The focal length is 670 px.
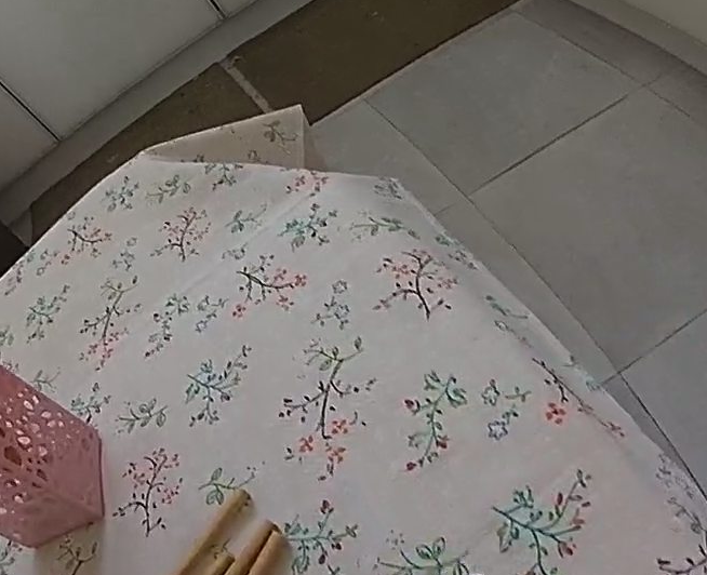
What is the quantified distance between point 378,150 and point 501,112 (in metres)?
0.175

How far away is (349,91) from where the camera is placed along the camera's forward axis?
3.359ft

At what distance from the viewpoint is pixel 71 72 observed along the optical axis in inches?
44.76

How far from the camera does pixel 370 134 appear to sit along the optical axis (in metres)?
0.933

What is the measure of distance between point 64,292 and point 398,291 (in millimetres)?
302

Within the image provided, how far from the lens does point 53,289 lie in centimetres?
53.3

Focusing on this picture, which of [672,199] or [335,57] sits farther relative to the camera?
[335,57]

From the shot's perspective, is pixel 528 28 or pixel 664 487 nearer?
pixel 664 487

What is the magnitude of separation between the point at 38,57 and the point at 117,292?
32.46 inches

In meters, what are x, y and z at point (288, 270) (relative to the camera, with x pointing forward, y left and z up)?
(0.434, 0.042, 0.011)

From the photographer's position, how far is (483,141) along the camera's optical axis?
2.731ft

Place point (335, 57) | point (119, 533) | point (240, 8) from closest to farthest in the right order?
1. point (119, 533)
2. point (335, 57)
3. point (240, 8)

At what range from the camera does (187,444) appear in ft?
1.244

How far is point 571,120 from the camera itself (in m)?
0.793

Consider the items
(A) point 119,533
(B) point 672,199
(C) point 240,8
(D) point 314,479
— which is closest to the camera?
(D) point 314,479

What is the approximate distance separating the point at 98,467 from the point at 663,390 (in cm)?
47.2

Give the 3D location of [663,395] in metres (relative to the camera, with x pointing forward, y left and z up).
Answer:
(0.547, -0.281, -0.081)

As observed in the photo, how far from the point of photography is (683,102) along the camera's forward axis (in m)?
0.739

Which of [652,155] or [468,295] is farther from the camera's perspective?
[652,155]

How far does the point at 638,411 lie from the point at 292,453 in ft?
1.153

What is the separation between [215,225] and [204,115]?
729mm

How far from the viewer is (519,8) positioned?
0.985 metres

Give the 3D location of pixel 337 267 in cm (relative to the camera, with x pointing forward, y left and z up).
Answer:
(41.7, 1.0, 1.2)
